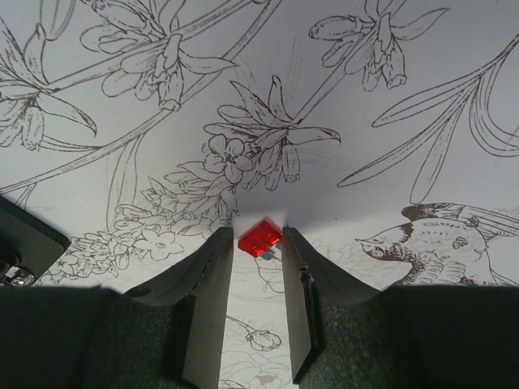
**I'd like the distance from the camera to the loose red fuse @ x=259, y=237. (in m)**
Maybe 0.152 m.

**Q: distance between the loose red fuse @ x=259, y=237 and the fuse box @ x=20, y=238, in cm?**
I'd say 10.9 cm.

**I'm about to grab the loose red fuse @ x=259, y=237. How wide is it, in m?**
Just about 0.014 m.

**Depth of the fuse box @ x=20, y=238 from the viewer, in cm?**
I'd estimate 14.3 cm.

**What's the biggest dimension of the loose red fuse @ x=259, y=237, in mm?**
I'd guess 20 mm.

